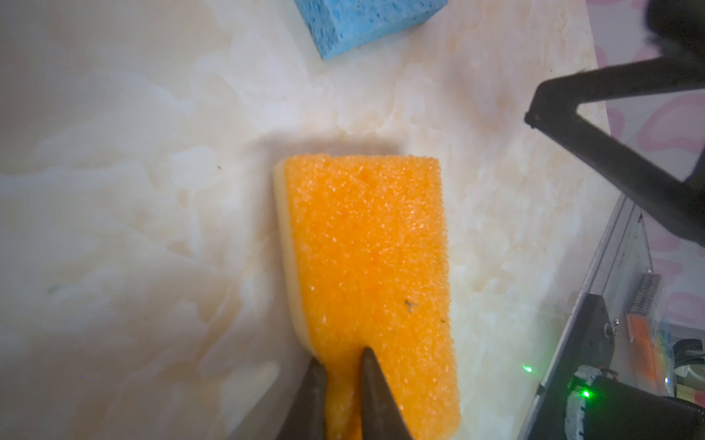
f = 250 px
<question>distance camera the spot at pixel column 256, row 88</question>
<answer>3.5 inches</answer>
<question>Say the depth of the spot at pixel column 606, row 11.</question>
<answer>12.0 inches</answer>
<question>Work out how far the spot at pixel column 61, row 337 is from the camera's viewpoint.</question>
<answer>2.4 inches</answer>
<question>distance camera the spot at pixel column 560, row 372</question>
<answer>8.4 inches</answer>
<question>What distance is there between the spot at pixel column 549, row 202 and the spot at pixel column 61, row 337?</question>
<answer>11.4 inches</answer>
